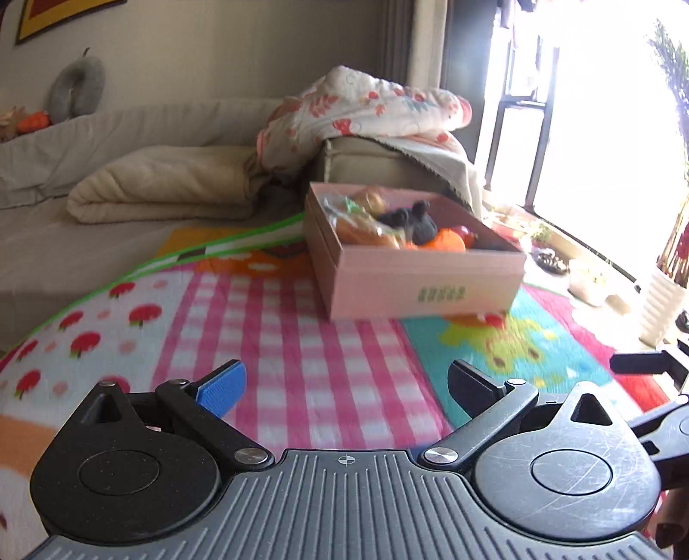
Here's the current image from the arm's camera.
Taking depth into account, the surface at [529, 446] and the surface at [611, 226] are 97.5 inches apart.
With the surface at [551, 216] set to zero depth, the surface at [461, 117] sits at -68.7 inches.
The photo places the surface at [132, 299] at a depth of 9.6 inches.
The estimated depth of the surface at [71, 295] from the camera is 15.6 inches.
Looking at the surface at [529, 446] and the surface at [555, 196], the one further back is the surface at [555, 196].
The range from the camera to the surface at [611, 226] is 65.4 inches.
